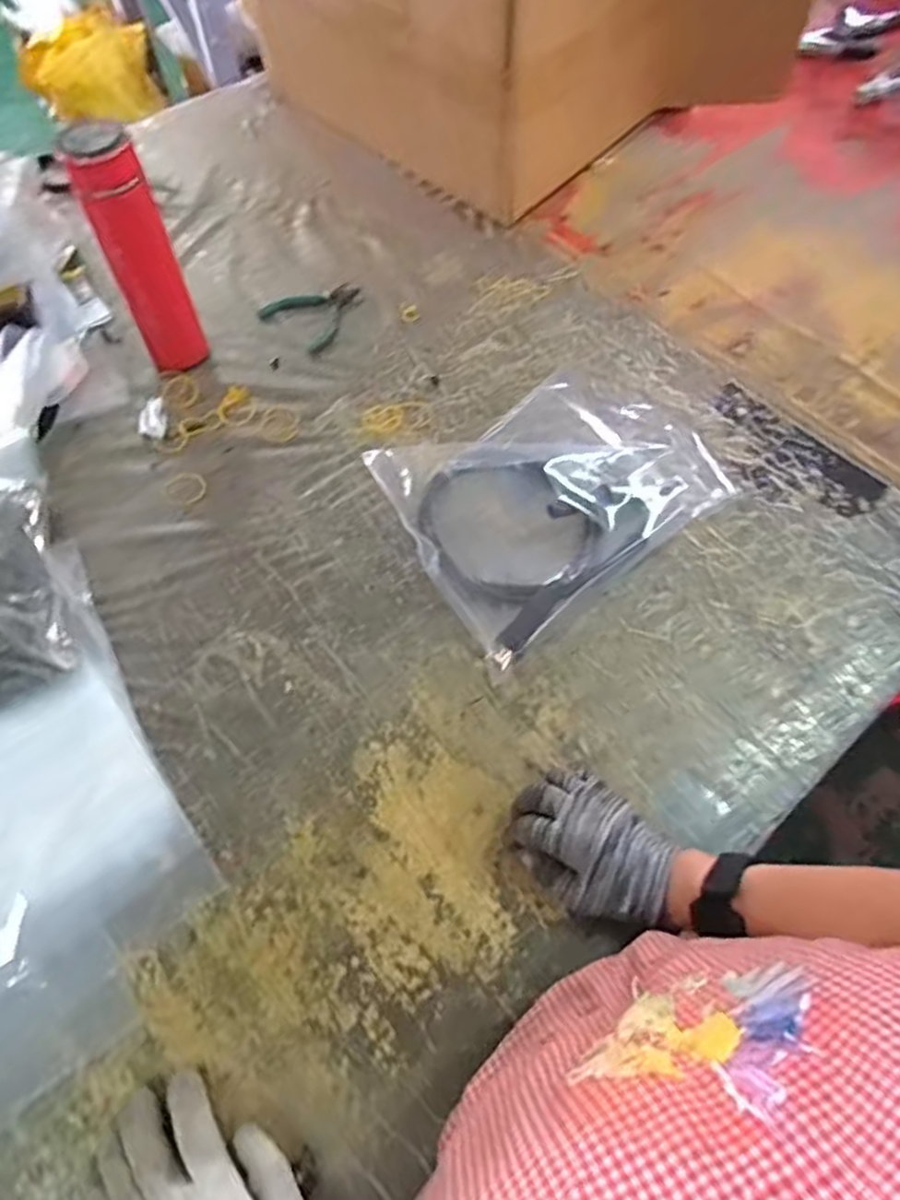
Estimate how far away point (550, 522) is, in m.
0.66
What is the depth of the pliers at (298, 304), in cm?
85.0
